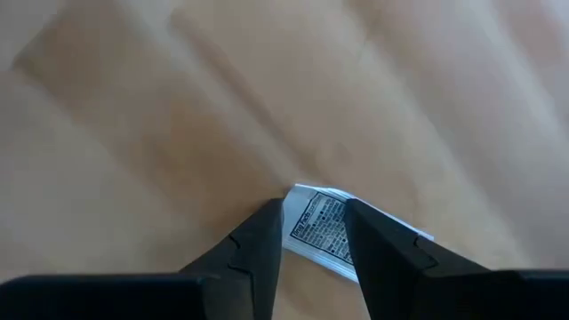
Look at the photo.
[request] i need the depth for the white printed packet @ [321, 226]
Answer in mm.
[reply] 107 millimeters.
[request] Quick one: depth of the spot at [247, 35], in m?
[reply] 0.089 meters.
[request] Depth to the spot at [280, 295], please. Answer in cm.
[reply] 11.4 centimeters.
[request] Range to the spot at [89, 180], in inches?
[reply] 3.7 inches.
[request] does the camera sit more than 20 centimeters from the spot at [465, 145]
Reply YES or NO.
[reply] NO.
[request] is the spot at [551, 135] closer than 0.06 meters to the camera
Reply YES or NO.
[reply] NO.
